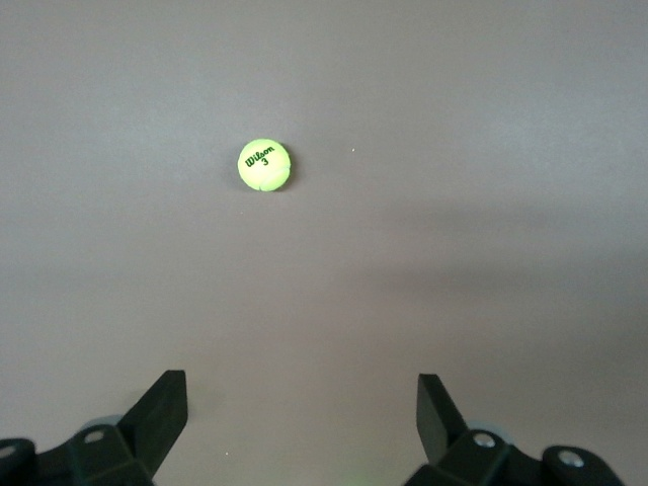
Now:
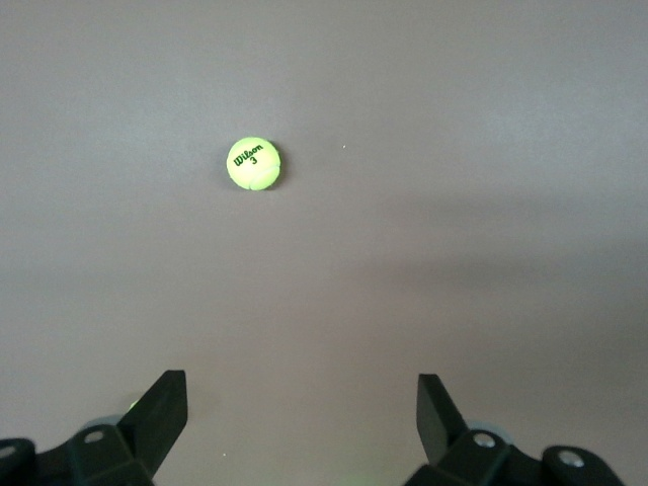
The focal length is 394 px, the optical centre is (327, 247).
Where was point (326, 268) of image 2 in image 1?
[333, 270]
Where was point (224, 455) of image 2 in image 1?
[226, 454]
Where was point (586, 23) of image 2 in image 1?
[592, 35]
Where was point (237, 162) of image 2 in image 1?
[248, 163]
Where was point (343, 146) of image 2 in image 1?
[352, 149]
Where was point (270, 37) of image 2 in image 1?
[283, 42]
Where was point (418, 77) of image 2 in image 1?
[427, 84]
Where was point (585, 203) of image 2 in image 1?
[588, 210]
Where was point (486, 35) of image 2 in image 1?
[494, 45]
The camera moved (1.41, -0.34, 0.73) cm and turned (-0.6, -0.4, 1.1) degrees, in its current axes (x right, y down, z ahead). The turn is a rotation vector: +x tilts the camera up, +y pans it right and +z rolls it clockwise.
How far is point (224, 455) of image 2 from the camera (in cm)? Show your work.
Same point in image 1: (226, 454)
Lens distortion: small
Corrected for the turn = (226, 454) rotated by (0.6, 0.4, -1.1) degrees = (233, 450)
Parallax in x = 233 - 224 = 9 px, too small to triangulate
Estimated depth: about 64.8 cm
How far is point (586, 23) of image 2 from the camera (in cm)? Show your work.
Same point in image 1: (592, 35)
Lens distortion: small
Corrected for the turn = (592, 35) rotated by (0.6, 0.4, -1.1) degrees = (593, 23)
Parallax in x = 593 - 586 = 7 px, too small to triangulate
Estimated depth: about 50.7 cm
